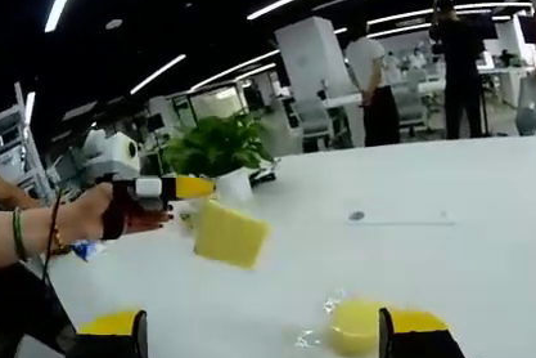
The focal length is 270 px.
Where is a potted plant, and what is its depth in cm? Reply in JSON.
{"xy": [216, 150], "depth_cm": 79.8}
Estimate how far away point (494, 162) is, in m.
0.607
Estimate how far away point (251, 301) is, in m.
0.472
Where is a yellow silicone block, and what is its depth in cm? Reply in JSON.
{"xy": [230, 237], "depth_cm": 33.3}
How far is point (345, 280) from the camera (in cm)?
44.9
